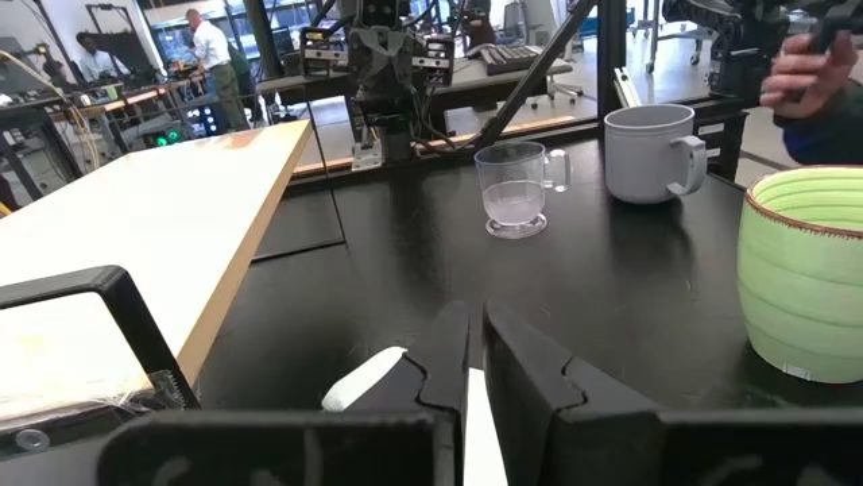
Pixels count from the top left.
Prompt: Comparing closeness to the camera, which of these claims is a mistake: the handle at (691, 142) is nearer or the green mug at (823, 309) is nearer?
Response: The handle is nearer.

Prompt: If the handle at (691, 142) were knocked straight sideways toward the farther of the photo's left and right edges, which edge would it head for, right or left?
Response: Left.

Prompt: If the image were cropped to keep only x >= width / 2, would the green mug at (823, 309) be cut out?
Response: No.

